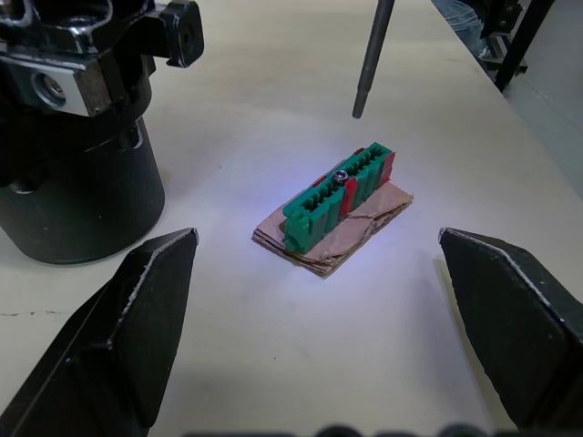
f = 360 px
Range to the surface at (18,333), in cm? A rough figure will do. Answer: About 9 cm.
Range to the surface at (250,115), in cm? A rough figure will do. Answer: About 16 cm.
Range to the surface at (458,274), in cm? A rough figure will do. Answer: About 9 cm.
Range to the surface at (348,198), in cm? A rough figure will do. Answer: About 11 cm.
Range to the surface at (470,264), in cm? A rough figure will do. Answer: About 8 cm.
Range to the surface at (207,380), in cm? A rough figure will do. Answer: About 8 cm.
